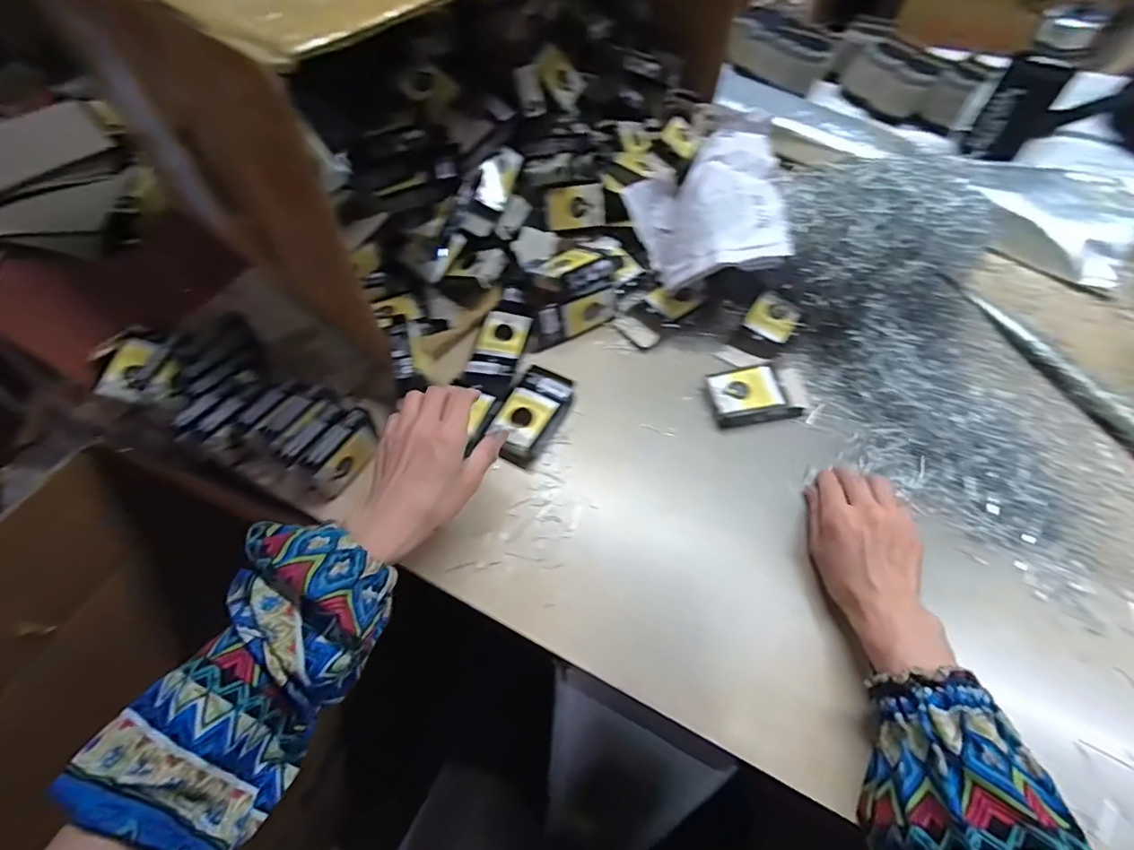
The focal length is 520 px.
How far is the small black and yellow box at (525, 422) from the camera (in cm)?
52.0
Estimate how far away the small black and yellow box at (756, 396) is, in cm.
53.1
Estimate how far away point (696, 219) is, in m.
0.530
